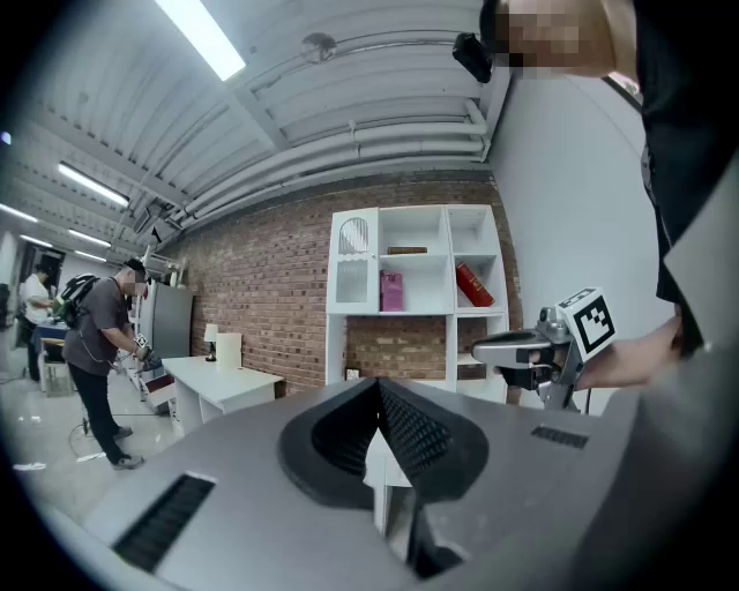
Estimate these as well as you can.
[request] What's the camera-distance offset of point (409, 184) beyond point (408, 384)?
[reply] Something like 1.29 m.
[request] camera to point (327, 269) distance pls
[reply] 1.38 m, roughly.
[request] I'm trying to figure out if point (295, 248) or point (340, 305) is closer to the camera. Which?
[reply] Point (340, 305) is closest.
[request] What's the z-distance of point (329, 179) from the camera?
[reply] It's about 1.54 m away.
[request] Not the pixel distance, the real one: how far is point (295, 248) from point (340, 305)?
[reply] My estimate is 0.88 m.
[request] I'd like the distance from the camera to point (377, 143).
[reply] 1.15 m or so.
